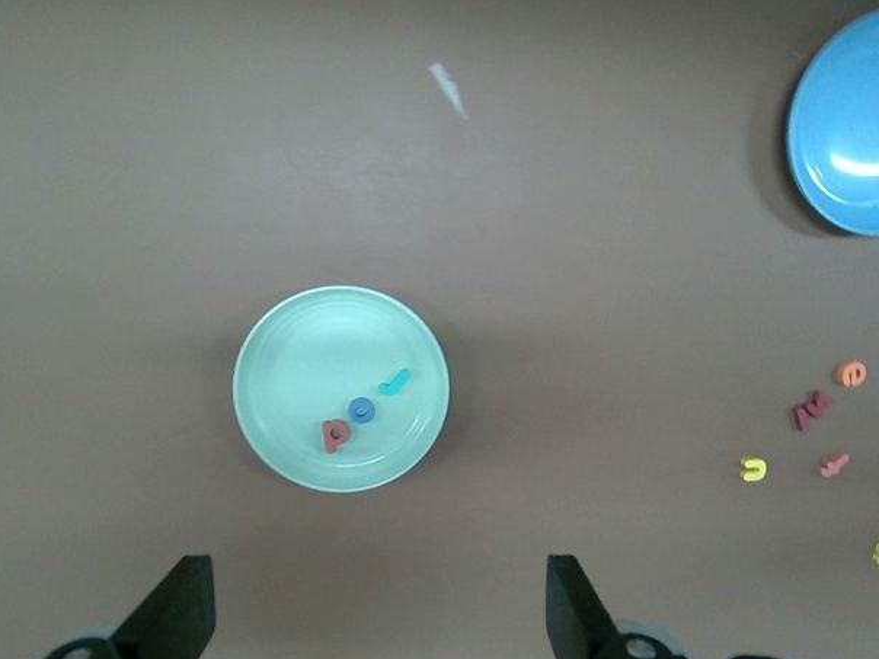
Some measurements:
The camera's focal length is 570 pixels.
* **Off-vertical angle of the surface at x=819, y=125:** 81°
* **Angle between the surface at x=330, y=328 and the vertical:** 86°
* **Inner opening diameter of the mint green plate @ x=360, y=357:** 19 cm
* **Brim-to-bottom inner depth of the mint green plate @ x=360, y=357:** 2 cm
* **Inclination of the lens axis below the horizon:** 80°
